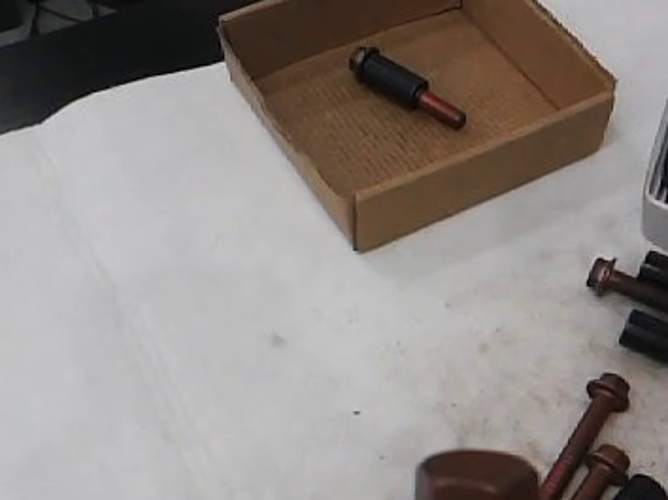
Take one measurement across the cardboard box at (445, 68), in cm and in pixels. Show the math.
Physical size: about 16.8 cm
Endpoints: (278, 141), (555, 21)
Apparent size = sqrt((555 - 278)^2 + (141 - 21)^2) = 302 px
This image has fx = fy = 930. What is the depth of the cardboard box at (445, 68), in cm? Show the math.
Distance = focal length * physical size / apparent size = 930 * 16.8 / 302 = 51.7 cm
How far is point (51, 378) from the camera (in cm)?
41.5
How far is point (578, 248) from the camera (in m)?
0.471
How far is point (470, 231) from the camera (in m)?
0.475
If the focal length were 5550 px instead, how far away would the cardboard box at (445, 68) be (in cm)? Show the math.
Distance = focal length * physical size / apparent size = 5550 * 16.8 / 302 = 308.7 cm
